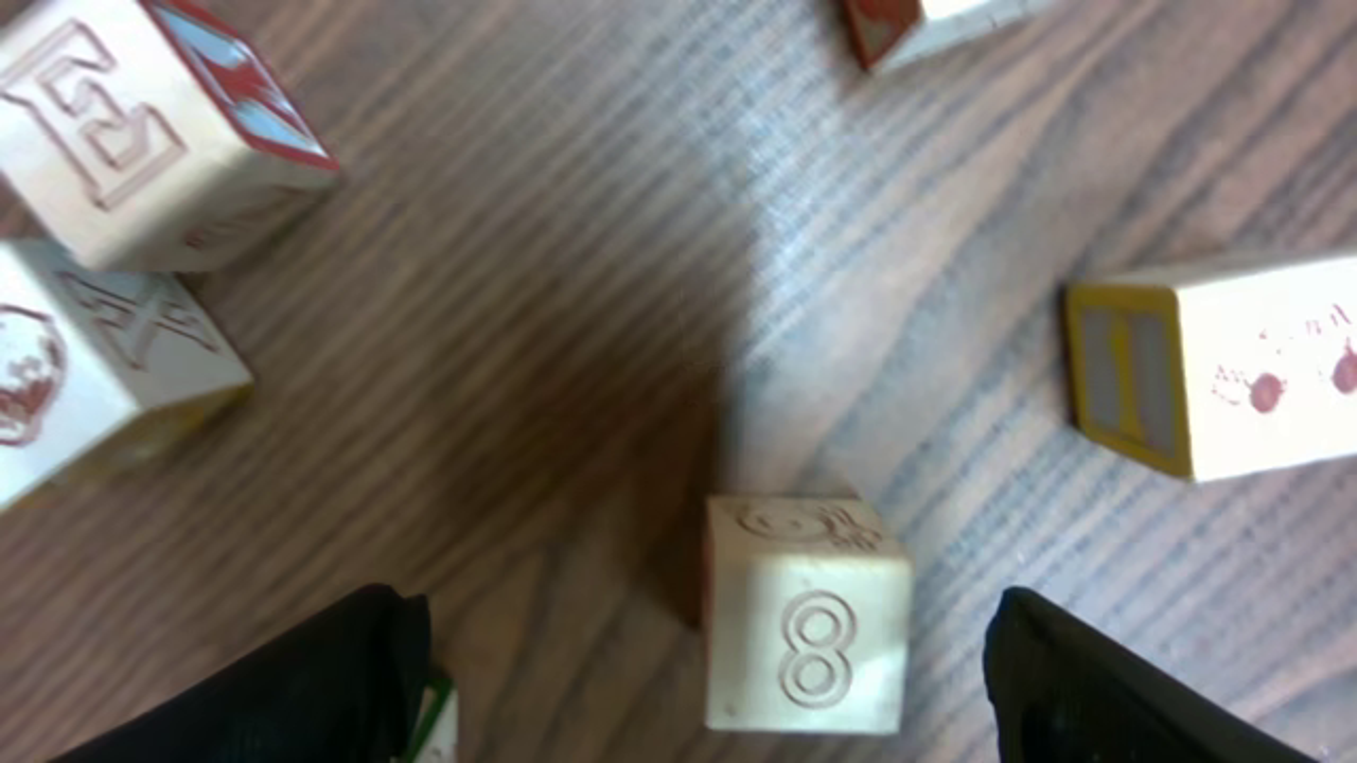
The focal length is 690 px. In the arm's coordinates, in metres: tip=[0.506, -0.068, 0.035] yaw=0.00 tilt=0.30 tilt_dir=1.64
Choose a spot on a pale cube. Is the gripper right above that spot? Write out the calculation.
Pale cube: pixel (808, 596)
Where the gripper would land: (679, 525)
Gap right in the image ≈ 0.021 m
Gap up in the image ≈ 0.000 m
Image right, in the arm's axes = (cos(yaw), sin(yaw)) = (cos(0.00), sin(0.00)) = (1.000, 0.000)
Image up, in the arm's axes = (-sin(yaw), cos(yaw)) = (0.000, 1.000)
Move = gap right × image right + gap up × image up = 0.021 × (1.000, 0.000) + 0.000 × (0.000, 1.000) = (0.021, 0.000) m
Target = tip + move = (0.506, -0.068) + (0.021, 0.000) = (0.527, -0.068) m
Length of the move = √(0.021² + 0.000²) = 0.021 m
Lined up (within 0.02 m)? 0.021 ≥ 0.02, so no
